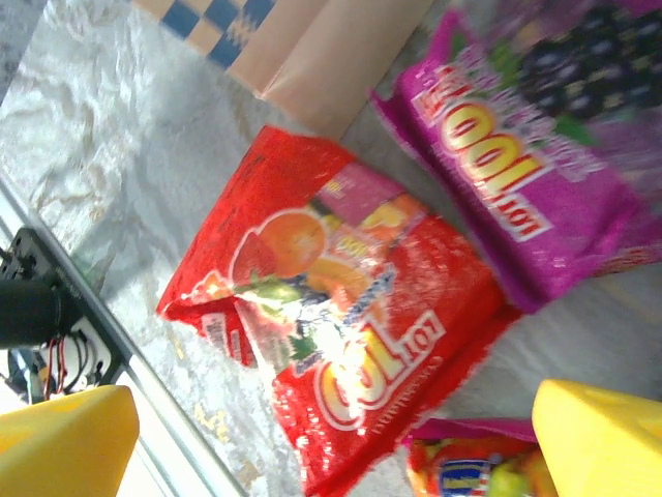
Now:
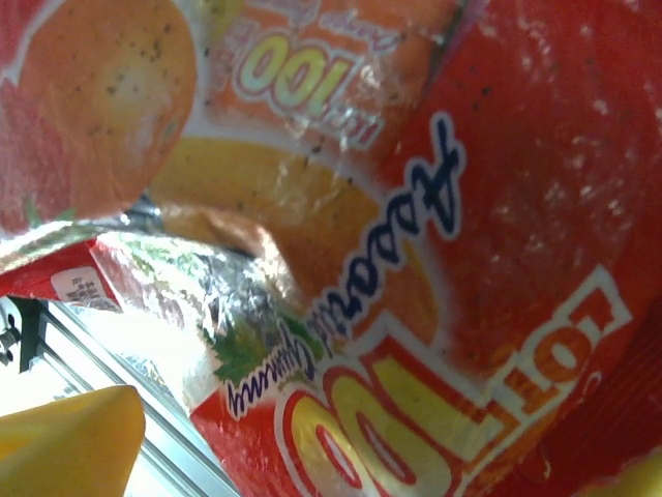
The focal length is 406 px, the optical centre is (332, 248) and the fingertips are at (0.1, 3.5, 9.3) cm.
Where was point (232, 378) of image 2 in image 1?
[299, 358]
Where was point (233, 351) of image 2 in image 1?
[302, 347]
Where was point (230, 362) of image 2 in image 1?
[299, 352]
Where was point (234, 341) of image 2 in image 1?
[303, 342]
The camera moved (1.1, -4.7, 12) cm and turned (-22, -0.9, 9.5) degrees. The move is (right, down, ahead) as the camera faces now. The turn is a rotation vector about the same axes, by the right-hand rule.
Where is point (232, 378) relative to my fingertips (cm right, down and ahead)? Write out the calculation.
Same point in image 1: (299, 358)
Lens distortion: small
Without the rotation = (299, 358) rotated by (22, 0.9, -9.5) degrees = (312, 203)
Parallax in y = 203 - 378 = -175 px
Pixels from centre = 203 - 248 = -45 px
Depth = (focal length * move down - pixels from centre * move ahead) / parallax = (406 * (-4.7) - (-45) * 12) / (-175) = (-1908.2 - (-540)) / (-175) = -1368.2 / (-175) = 7.8 cm
Right of the camera = (x - centre x) * depth / focal length = (232 - 332) * 7.8 / 406 = -1.9 cm
Down from the camera = (y - centre y) * depth / focal length = (378 - 248) * 7.8 / 406 = 2.5 cm
From the fingertips = (right, down, depth) - fingertips = (-1.9, 2.5, 7.8) - (0.1, 3.5, 9.3) = (-2.0, -1.0, -1.5) cm
Would closing now pinch that exact spot? maybe
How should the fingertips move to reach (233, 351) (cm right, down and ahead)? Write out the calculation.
Same point in image 1: (302, 347)
Lens distortion: small
Without the rotation = (302, 347) rotated by (22, 0.9, -9.5) degrees = (313, 192)
Parallax in y = 192 - 351 = -159 px
Pixels from centre = 192 - 248 = -56 px
Depth = (focal length * move down - pixels from centre * move ahead) / parallax = (406 * (-4.7) - (-56) * 12) / (-159) = (-1908.2 - (-672)) / (-159) = -1236.2 / (-159) = 7.8 cm
Right of the camera = (x - centre x) * depth / focal length = (233 - 332) * 7.8 / 406 = -1.9 cm
Down from the camera = (y - centre y) * depth / focal length = (351 - 248) * 7.8 / 406 = 2.0 cm
From the fingertips = (right, down, depth) - fingertips = (-1.9, 2.0, 7.8) - (0.1, 3.5, 9.3) = (-2.0, -1.5, -1.5) cm
Would closing now pinch that exact spot? no
